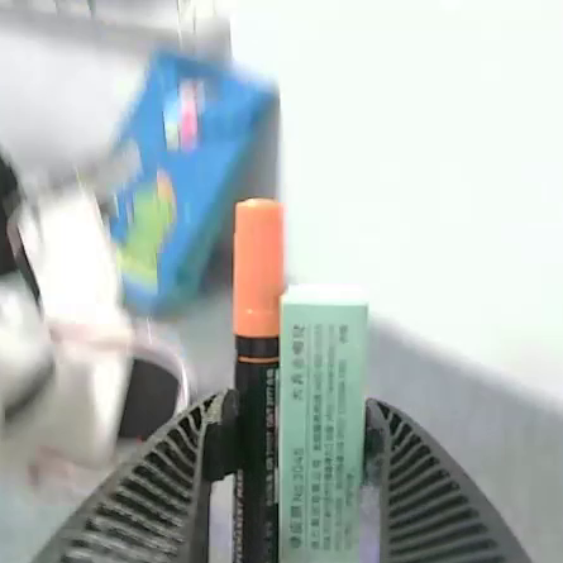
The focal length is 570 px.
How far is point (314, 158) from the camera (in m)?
0.623
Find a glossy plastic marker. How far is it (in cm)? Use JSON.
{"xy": [258, 218], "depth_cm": 11.7}
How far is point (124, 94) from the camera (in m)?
0.794
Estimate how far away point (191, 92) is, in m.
0.662
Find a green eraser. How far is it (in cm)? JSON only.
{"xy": [323, 335], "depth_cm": 11.4}
